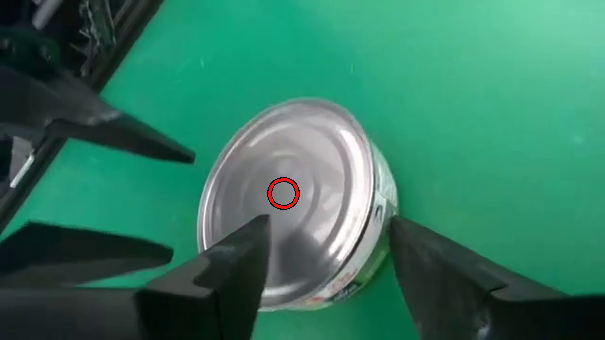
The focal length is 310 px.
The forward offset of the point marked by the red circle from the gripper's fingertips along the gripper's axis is 9 millimetres.
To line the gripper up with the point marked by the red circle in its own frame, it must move 9 millimetres up.
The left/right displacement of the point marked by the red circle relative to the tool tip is 18 millimetres left.
